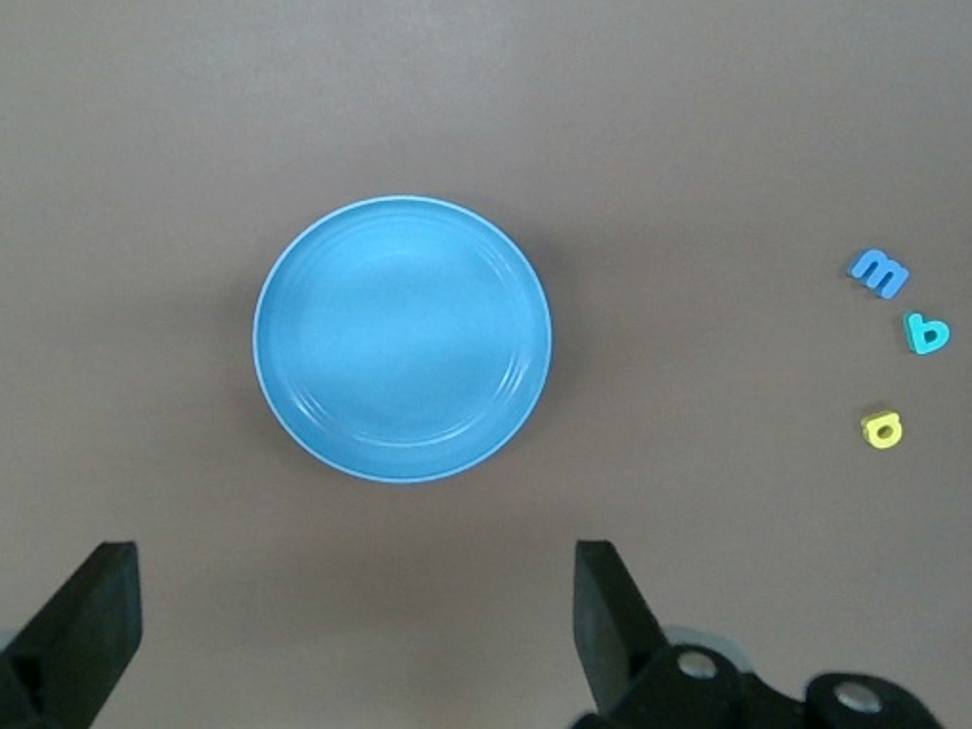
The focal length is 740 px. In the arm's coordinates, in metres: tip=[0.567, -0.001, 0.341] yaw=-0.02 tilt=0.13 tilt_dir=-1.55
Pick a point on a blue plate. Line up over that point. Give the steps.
Blue plate: pixel (406, 331)
Going straight down, the gripper lands at: (387, 258)
Offset right in the picture ≈ 0.012 m
Offset up in the picture ≈ -0.051 m
Picture right, in the arm's axes = (cos(yaw), sin(yaw)) = (cos(-0.02), sin(-0.02)) = (1.000, -0.020)
Picture up, in the arm's axes = (-sin(yaw), cos(yaw)) = (0.020, 1.000)
Move = offset right × picture right + offset up × picture up = 0.012 × (1.000, -0.020) + (-0.051) × (0.020, 1.000) = (0.011, -0.051) m
Goal = tip + move = (0.567, -0.001) + (0.011, -0.051) = (0.578, -0.052) m
Distance to move = √(0.011² + (-0.051)²) = 0.052 m
Already lined up (within 0.02 m)? 0.052 ≥ 0.02, so no
